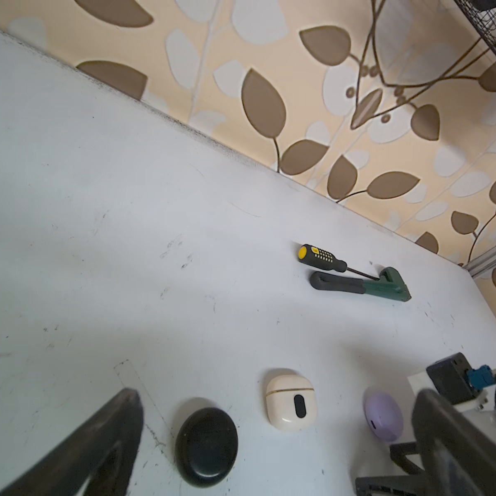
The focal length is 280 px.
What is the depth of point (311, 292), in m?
0.40
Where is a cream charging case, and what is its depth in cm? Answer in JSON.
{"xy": [292, 405], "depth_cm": 26.1}
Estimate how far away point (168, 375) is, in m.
0.24
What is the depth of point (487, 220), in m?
0.72
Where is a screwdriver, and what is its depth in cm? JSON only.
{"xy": [316, 257], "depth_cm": 41.3}
